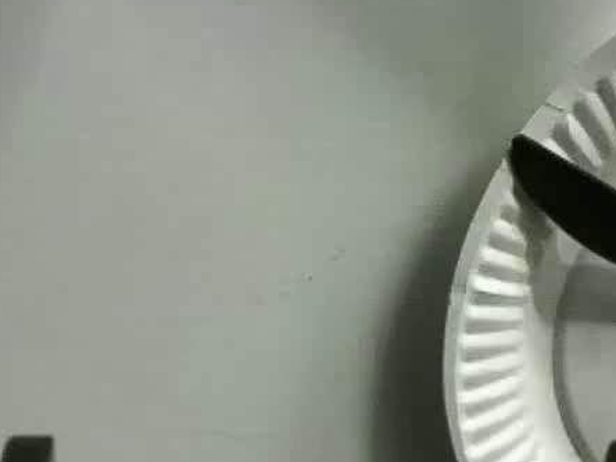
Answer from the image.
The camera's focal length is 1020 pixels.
true distance the surface at <46, 441> to the surface at <576, 194> - 8.8 inches.
the surface at <46, 441> distance to camera - 5.8 inches.
the surface at <576, 194> distance from lens - 13.1 inches.
estimated depth of the surface at <454, 305> - 12.7 inches.
the surface at <67, 249> depth - 12.5 inches.
straight-line distance the surface at <13, 178> to the surface at <67, 249> - 1.1 inches.
the surface at <454, 307> depth from viewpoint - 12.7 inches.
